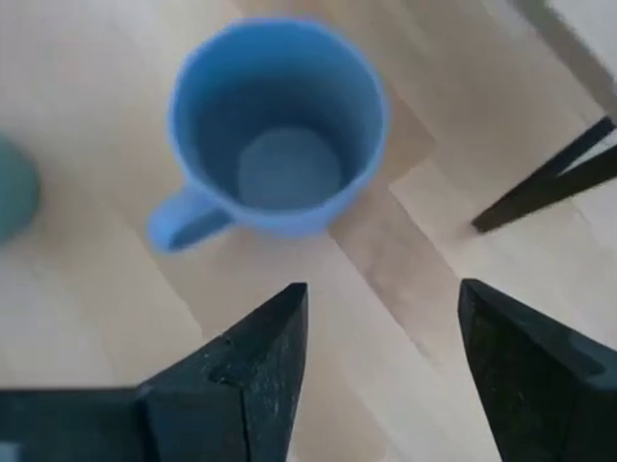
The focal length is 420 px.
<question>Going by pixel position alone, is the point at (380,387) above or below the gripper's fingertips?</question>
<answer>below</answer>
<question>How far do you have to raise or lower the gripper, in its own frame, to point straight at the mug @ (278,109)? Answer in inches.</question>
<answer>up by 1.5 in</answer>
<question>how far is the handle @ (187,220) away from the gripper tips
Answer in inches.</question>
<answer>4.1 in</answer>
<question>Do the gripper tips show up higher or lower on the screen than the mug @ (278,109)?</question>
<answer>lower</answer>
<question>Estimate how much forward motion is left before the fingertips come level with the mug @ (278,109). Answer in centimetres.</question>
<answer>14.9 cm</answer>
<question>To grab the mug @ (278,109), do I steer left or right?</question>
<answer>left</answer>
